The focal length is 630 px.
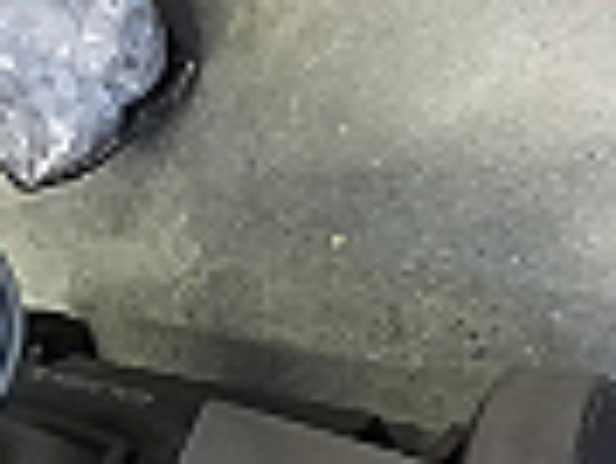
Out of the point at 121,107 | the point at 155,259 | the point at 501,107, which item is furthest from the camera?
the point at 155,259

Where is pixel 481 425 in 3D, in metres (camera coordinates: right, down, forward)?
(0.091, 0.102, 0.328)

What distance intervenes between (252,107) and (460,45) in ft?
0.618

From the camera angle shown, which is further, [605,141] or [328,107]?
[328,107]

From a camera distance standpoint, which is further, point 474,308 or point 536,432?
point 474,308

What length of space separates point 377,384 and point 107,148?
0.301m

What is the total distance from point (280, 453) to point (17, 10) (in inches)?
14.86

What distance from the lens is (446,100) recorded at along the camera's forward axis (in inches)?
16.56

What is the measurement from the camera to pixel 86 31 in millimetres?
482

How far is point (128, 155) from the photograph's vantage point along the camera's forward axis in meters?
0.640

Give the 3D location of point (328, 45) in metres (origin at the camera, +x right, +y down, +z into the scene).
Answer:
(0.016, -0.141, 0.469)

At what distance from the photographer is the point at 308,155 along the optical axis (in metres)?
0.500

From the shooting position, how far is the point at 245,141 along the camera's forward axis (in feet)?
1.762

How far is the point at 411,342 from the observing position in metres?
0.470

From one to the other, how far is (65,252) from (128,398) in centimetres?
37.9

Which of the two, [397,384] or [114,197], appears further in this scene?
[114,197]

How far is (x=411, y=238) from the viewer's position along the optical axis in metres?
0.455

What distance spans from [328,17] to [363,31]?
3.3 cm

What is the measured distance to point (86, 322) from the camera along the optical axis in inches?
29.16

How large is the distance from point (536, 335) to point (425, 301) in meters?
0.082

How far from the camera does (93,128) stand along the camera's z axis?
521 mm

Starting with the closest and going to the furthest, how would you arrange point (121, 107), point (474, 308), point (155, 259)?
point (474, 308), point (121, 107), point (155, 259)

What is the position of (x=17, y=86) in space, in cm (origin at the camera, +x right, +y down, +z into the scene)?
(-22.9, -11.5, 49.8)
